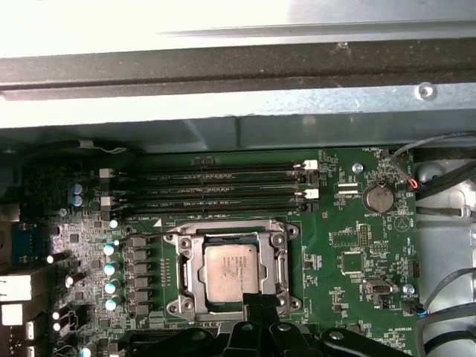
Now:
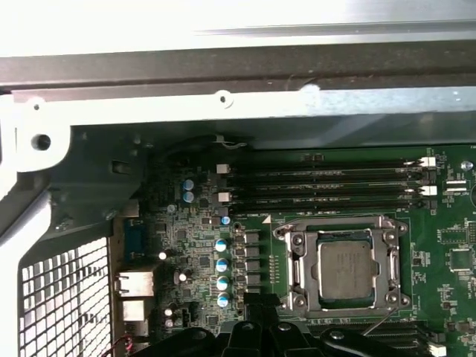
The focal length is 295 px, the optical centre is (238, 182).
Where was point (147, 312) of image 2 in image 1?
[30, 316]
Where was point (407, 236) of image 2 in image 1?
[299, 240]
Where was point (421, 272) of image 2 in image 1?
[312, 275]
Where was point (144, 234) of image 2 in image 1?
[37, 238]
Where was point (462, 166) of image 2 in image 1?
[353, 168]
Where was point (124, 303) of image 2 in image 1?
[3, 307]
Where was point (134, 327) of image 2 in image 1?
[21, 331]
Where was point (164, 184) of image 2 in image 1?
[57, 189]
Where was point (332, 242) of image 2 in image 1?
[219, 245]
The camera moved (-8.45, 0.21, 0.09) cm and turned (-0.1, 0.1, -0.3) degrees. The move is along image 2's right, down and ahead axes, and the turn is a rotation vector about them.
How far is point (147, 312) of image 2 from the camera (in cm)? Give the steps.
Same point in image 1: (30, 316)
Lens distortion: small
With the camera's turn undone = (30, 316) rotated by (0.1, -0.1, 0.3) degrees = (29, 314)
Parallax in x = 29 - 147 = -118 px
Pixels from centre = 29 - 238 = -209 px
Depth = (focal length × move right - pixels from centre × move ahead) / parallax = (295 × (-8.45) - (-209) × 0.09) / (-118) = (-2492.75 - (-18.81)) / (-118) = -2473.94 / (-118) = 21.0 cm
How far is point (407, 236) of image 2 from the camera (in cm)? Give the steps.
Same point in image 1: (299, 240)
Lens distortion: small
With the camera's turn undone = (299, 240) rotated by (0.1, -0.1, 0.3) degrees = (298, 240)
Parallax in x = 298 - 407 = -109 px
Pixels from centre = 298 - 238 = 60 px
Depth = (focal length × move right - pixels from centre × move ahead) / parallax = (295 × (-8.45) - 60 × 0.09) / (-109) = (-2492.75 - 5.4) / (-109) = -2498.15 / (-109) = 22.9 cm
